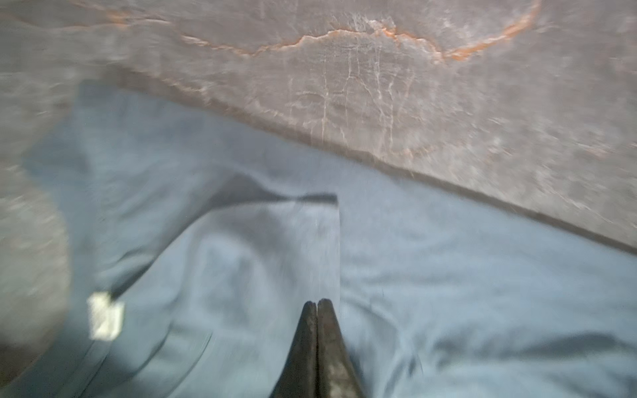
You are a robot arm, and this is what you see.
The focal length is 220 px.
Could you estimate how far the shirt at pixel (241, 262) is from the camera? about 150 mm
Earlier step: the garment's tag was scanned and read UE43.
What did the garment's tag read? UE43
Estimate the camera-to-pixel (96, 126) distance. about 135 mm
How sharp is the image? Soft and hazy
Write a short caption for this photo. A dark gripper tip points toward a partly folded blue garment on a worn, cracked-looking grey surface.
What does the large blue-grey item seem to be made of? Fabric
